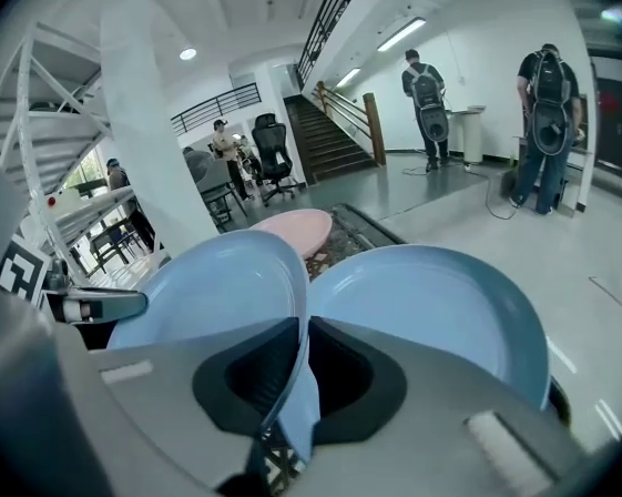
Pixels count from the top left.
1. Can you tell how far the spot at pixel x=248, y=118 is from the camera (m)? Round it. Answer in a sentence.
The camera depth at the spot at pixel x=248, y=118 is 4.6 m.
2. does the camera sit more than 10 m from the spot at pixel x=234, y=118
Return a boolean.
False
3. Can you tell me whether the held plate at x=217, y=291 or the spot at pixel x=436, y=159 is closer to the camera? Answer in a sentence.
Between the held plate at x=217, y=291 and the spot at pixel x=436, y=159, the lens is nearest to the held plate at x=217, y=291.
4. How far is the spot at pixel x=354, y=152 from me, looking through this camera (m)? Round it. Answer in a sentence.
The camera sees the spot at pixel x=354, y=152 at a depth of 2.8 m.
